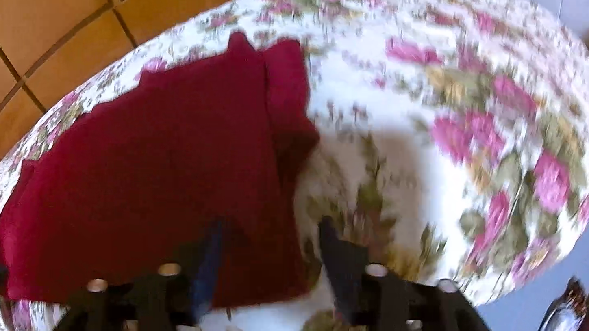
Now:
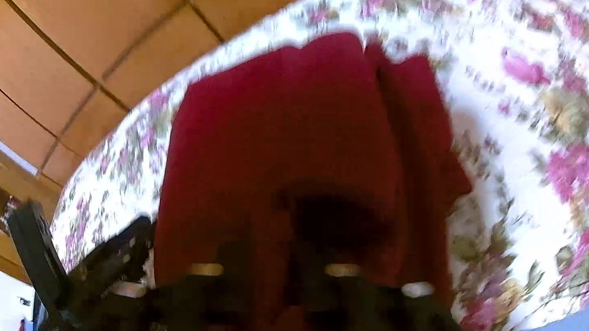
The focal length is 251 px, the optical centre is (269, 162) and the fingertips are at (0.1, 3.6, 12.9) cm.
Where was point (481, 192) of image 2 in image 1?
[344, 153]
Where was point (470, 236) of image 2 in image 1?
[330, 195]
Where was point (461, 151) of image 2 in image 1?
[324, 118]
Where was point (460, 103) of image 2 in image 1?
[330, 80]
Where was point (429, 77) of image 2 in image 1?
[296, 56]
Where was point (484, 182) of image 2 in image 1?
[349, 144]
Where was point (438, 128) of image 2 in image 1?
[293, 96]
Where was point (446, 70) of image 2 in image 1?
[322, 56]
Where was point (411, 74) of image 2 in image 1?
[274, 56]
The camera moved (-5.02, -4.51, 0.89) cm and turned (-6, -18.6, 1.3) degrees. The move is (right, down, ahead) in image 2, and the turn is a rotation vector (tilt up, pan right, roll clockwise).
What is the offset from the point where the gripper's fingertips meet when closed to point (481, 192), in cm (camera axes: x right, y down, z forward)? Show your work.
Match in image 1: (344, 153)
Lens distortion: too large to triangulate
Depth ≈ 12.8 cm
Right of the camera ≈ 14.9 cm
Down from the camera ≈ 2.1 cm
From the fingertips = (right, down, depth) − fingertips = (14.9, 2.1, 12.8) − (0.1, 3.6, 12.9) = (14.8, -1.5, -0.1) cm
Would closing now pinch that exact spot? no
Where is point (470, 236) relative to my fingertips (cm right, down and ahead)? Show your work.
Match in image 1: (330, 195)
Lens distortion: too large to triangulate
Depth ≈ 12.1 cm
Right of the camera ≈ 13.4 cm
Down from the camera ≈ 4.9 cm
From the fingertips = (right, down, depth) − fingertips = (13.4, 4.9, 12.1) − (0.1, 3.6, 12.9) = (13.3, 1.3, -0.8) cm
Would closing now pinch that exact spot? no
